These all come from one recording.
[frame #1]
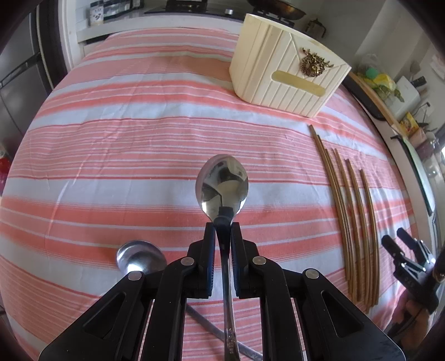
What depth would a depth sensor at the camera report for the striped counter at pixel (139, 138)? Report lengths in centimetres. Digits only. 16.4
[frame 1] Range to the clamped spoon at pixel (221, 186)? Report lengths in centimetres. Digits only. 13.3
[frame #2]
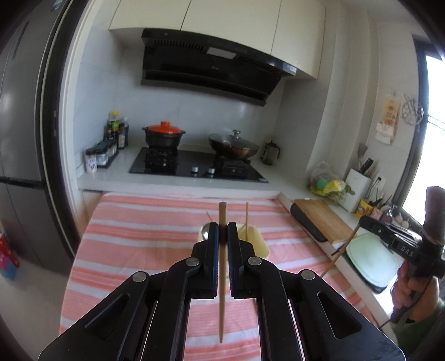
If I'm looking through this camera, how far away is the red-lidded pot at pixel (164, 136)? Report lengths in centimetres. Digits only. 83.6
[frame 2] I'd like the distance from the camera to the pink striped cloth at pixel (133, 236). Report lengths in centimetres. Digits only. 47.7
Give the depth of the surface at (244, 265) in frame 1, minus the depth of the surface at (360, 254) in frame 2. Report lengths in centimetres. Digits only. -40.3
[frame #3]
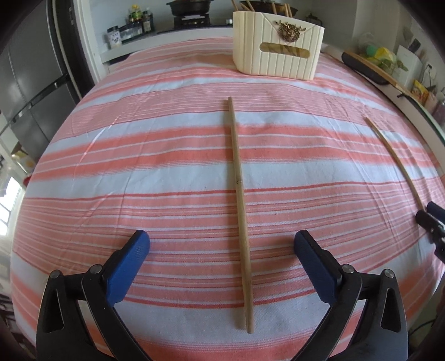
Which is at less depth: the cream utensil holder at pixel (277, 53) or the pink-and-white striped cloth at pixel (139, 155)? pink-and-white striped cloth
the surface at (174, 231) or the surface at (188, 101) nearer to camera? surface at (174, 231)
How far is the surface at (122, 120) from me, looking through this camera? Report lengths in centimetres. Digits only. 18.9
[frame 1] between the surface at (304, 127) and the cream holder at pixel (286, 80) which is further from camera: surface at (304, 127)
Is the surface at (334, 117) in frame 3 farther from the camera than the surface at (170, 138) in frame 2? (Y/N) N
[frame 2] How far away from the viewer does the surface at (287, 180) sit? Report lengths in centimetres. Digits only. 110.0
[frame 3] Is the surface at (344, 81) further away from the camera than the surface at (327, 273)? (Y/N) Y
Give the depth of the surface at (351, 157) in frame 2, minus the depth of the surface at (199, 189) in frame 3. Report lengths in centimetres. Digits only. 71.6
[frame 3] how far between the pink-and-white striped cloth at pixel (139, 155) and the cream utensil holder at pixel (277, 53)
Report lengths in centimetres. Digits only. 27.7
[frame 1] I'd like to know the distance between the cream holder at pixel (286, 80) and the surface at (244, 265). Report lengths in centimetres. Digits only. 23.0
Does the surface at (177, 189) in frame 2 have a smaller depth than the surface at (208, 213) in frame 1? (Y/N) N
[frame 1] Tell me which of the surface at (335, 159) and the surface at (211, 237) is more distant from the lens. surface at (335, 159)
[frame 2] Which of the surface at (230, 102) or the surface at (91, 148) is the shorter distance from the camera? surface at (91, 148)
